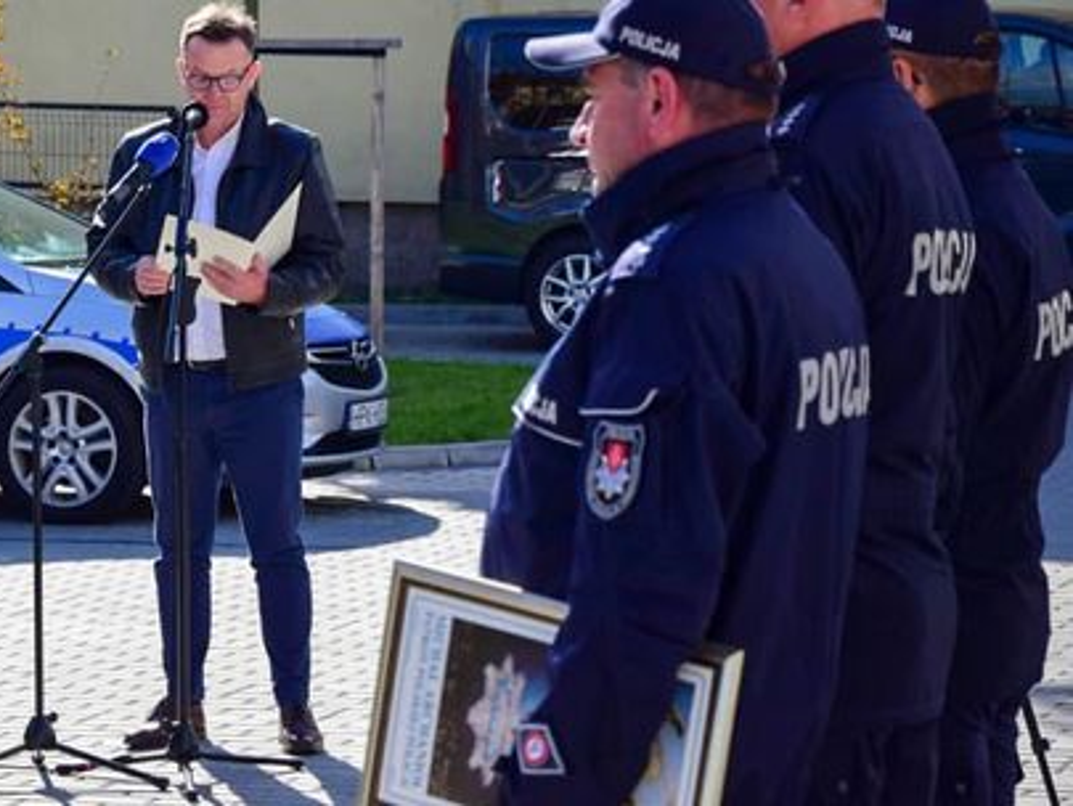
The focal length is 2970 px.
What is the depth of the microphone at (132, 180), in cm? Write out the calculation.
Opposite edges: (176, 135), (97, 217)
Actual size parallel to the image plane ~ 29.3 cm
Apparent size = sqrt((176 - 97)**2 + (217 - 135)**2) = 114 px
Depth = focal length * actual size / apparent size = 2970 * 29.3 / 114 = 763.3 cm
